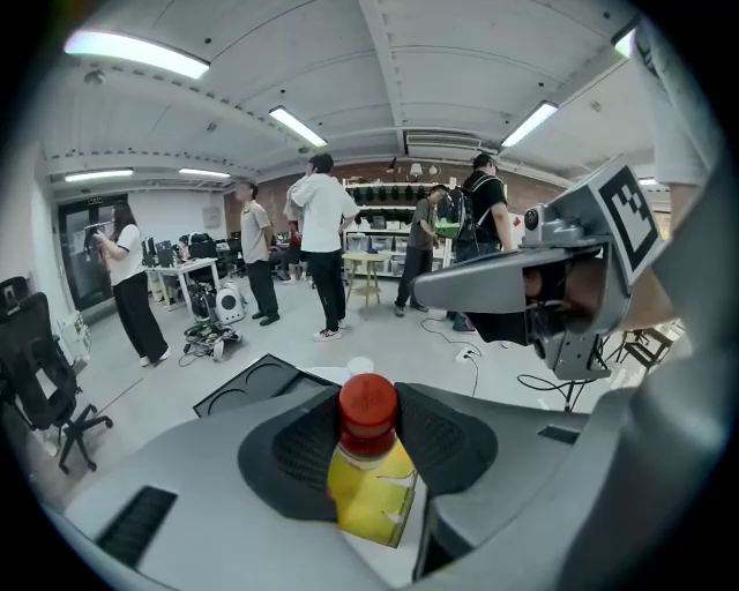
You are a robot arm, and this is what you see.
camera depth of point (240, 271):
4.32 meters.
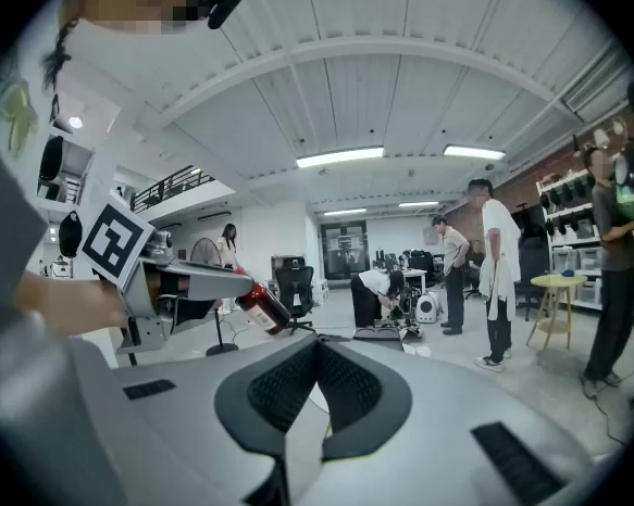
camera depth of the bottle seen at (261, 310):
0.19 meters.
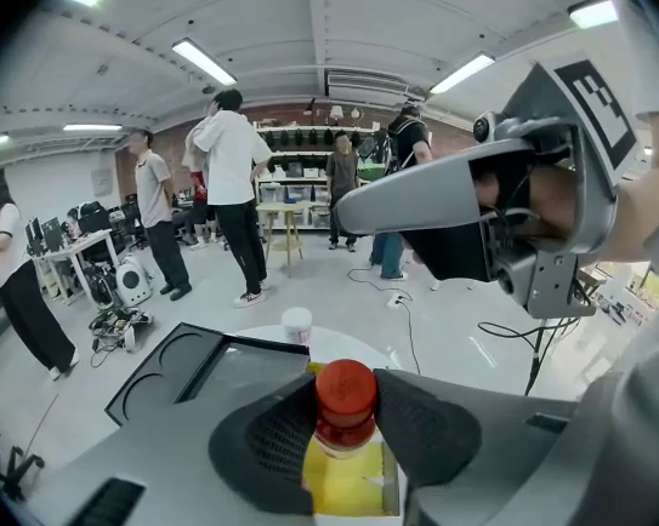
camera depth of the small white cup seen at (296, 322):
0.31 meters.
